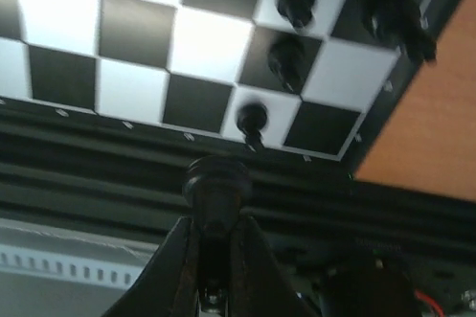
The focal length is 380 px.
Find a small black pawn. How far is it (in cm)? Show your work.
Pixel: (252, 120)
Edge pixels: (237, 124), (262, 128)
Apparent span = sqrt((262 - 237)**2 + (128 - 124)**2) = 25 px
Real span ~ 1.2 cm
Distance from the camera = focal length * real span / apparent span = 380 * 1.2 / 25 = 18.2 cm
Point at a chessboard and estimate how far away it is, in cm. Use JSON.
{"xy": [102, 2], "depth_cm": 15.3}
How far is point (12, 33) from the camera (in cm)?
16.3
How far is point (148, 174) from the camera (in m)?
0.244
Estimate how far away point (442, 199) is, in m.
0.237
